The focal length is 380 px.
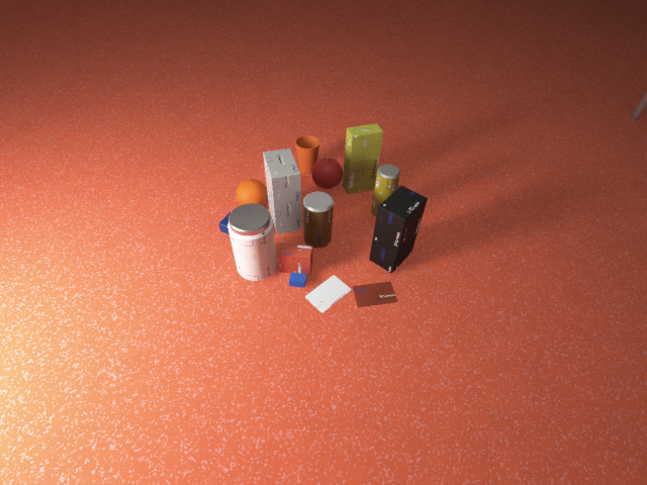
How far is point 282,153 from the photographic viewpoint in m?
0.857

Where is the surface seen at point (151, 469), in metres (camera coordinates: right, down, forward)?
(-0.261, 0.344, 0.583)

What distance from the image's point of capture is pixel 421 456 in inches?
23.79

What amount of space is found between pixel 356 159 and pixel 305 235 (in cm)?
23.7

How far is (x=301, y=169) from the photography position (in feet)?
3.528

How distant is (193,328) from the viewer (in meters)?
0.745

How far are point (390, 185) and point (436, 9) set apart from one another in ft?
5.658

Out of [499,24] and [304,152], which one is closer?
[304,152]

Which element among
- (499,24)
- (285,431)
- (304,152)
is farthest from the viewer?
(499,24)

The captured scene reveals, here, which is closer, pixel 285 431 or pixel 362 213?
pixel 285 431

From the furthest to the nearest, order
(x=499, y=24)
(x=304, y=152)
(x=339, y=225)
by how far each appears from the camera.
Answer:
1. (x=499, y=24)
2. (x=304, y=152)
3. (x=339, y=225)

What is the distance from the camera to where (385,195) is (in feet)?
2.971

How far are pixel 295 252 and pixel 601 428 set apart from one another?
61.6 cm

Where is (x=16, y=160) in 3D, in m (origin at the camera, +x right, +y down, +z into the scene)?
(-0.873, -0.234, 1.094)

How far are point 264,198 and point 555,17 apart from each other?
2.080 metres

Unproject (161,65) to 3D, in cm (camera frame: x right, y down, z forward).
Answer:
(-64.9, -71.0, 153.9)

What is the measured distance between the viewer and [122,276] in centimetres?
82.7

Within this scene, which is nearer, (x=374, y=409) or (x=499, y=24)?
(x=374, y=409)

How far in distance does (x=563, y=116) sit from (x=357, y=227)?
940 mm

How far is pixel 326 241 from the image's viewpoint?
88.2cm

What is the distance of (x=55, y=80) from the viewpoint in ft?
4.688

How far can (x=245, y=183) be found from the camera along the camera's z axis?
3.079 ft

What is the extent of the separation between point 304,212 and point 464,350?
0.421m
